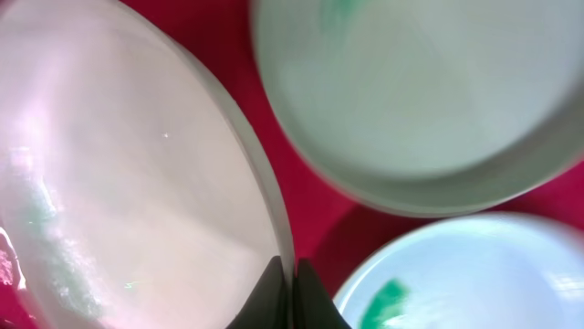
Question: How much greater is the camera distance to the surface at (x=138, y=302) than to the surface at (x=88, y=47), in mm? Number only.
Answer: 30

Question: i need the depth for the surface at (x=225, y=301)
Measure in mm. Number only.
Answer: 128

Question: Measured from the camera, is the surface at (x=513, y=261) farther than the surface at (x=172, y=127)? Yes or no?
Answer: Yes.

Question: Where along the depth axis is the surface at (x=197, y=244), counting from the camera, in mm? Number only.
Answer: 126

